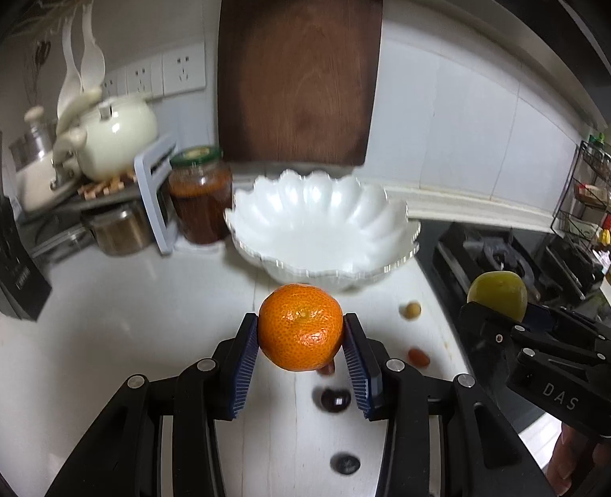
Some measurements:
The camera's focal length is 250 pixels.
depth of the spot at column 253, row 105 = 355 millimeters.
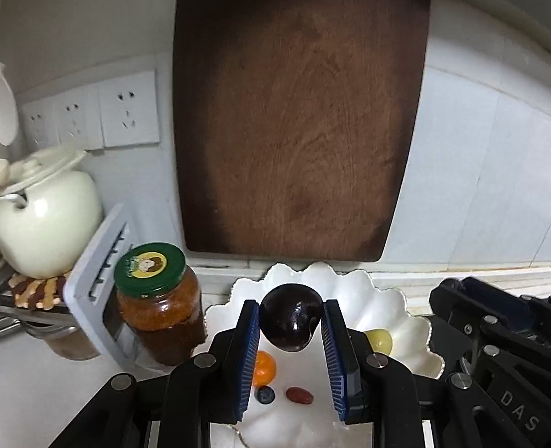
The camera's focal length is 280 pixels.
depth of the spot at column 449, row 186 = 342 millimeters.
